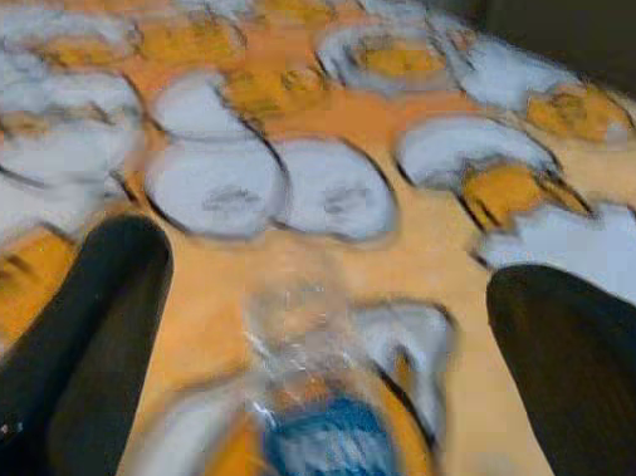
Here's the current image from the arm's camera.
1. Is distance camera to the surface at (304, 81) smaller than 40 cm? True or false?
False.
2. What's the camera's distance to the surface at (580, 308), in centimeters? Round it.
Roughly 8 cm.
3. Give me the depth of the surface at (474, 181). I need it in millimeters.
Roughly 411 mm.
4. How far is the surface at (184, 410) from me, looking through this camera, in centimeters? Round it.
25 cm, roughly.
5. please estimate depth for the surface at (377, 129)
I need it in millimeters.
The surface at (377, 129) sits about 466 mm away.
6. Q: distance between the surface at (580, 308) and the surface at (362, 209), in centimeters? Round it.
30 cm or so.
